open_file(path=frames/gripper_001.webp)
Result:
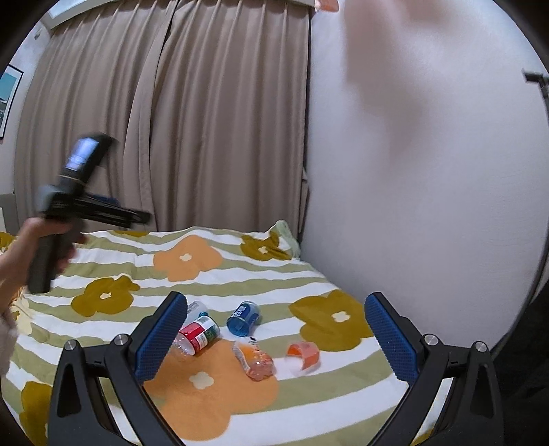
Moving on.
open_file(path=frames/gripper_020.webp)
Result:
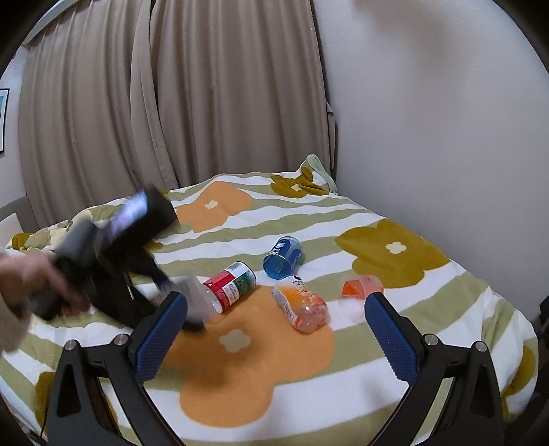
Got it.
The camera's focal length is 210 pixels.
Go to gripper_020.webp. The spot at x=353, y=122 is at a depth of 82.1 centimetres.
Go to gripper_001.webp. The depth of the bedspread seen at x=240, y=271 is 74.5 centimetres.
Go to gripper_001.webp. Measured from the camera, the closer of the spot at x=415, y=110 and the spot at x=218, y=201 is the spot at x=415, y=110.
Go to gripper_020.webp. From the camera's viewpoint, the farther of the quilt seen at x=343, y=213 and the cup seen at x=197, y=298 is the quilt.
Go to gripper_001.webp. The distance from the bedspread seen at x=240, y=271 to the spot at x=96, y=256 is 60.3 centimetres.
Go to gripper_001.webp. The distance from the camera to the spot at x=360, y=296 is 79.2 centimetres.
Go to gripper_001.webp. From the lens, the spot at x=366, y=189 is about 75.3 centimetres away.
